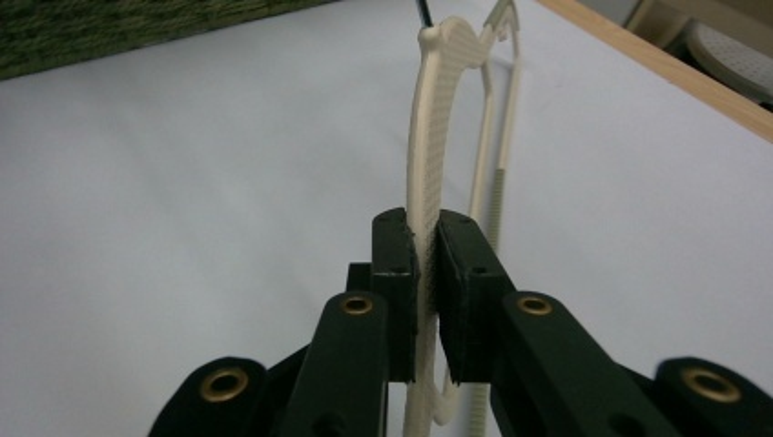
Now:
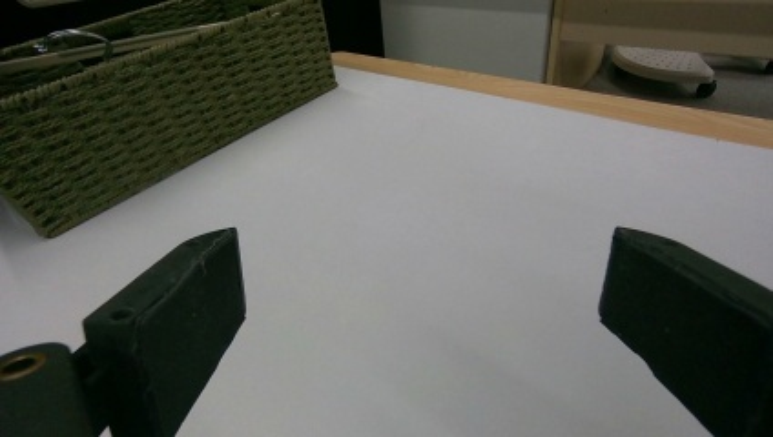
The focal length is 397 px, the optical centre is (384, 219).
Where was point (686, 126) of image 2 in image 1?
out of view
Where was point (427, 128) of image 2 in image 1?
[566, 93]
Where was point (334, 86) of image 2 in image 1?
out of view
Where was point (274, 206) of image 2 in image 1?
[348, 147]
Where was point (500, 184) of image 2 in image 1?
[667, 225]
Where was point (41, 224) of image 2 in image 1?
out of view
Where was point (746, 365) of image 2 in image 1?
on the gripper
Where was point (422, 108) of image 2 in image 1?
[557, 56]
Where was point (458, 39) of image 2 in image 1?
out of view
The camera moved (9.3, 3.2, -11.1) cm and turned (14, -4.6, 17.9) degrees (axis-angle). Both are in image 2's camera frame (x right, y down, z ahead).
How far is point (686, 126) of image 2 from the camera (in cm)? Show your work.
In image 1: out of view, so can't triangulate
Depth by eye ≈ 38.6 cm
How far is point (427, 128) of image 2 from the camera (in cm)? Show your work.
In image 1: (566, 93)
Lens distortion: small
Corrected for the turn = (566, 93) rotated by (-14, 4.6, -17.9) degrees = (561, 137)
Parallax in x = 561 - 427 = 134 px
Pixels from centre = 561 - 384 = 177 px
Depth = (focal length × move right - pixels from centre × move ahead) / parallax = (397 × 9.3 - 177 × (-11.1)) / 134 = (3692.1 - (-1964.7)) / 134 = 5656.8 / 134 = 42.2 cm
